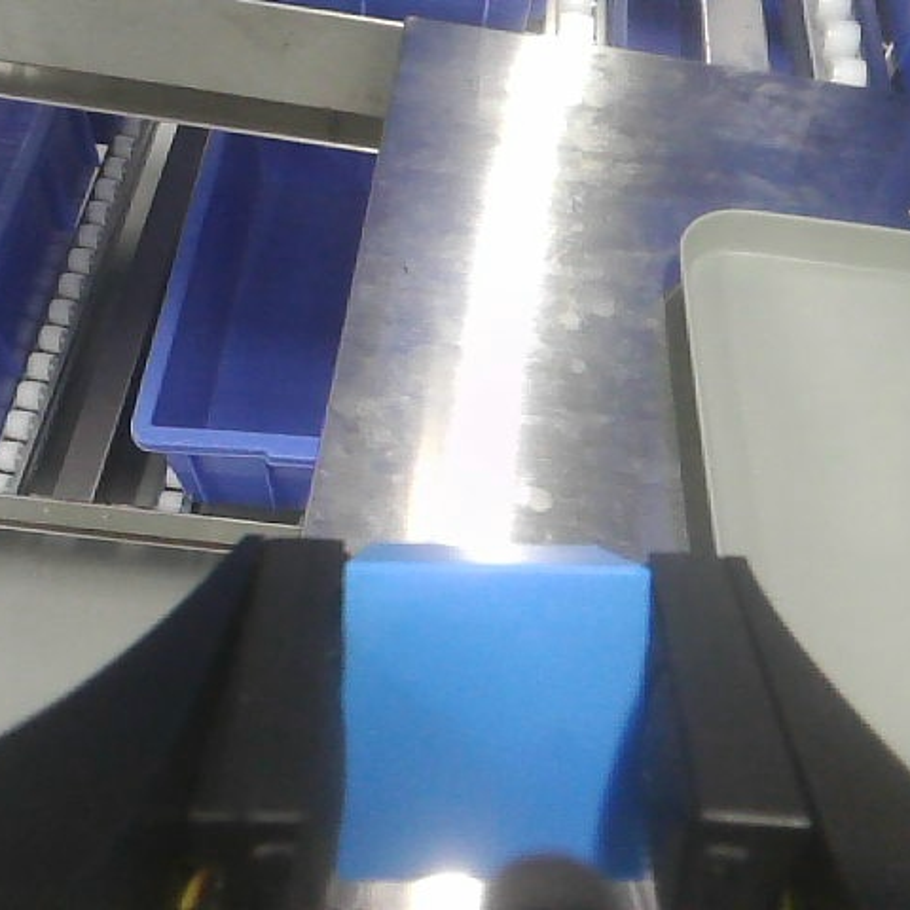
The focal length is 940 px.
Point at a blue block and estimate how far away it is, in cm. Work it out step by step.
Position in the image: (491, 662)
Edge pixels: (495, 869), (500, 551)
Apparent size = √((500 − 495)² + (869 − 551)²) = 318 px
Actual size ≈ 3.6 cm
Depth = focal length × actual size / apparent size = 940 × 3.6 / 318 = 10.6 cm
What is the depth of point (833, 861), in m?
0.068
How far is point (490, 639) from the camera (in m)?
0.104
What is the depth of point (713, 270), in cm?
38.3
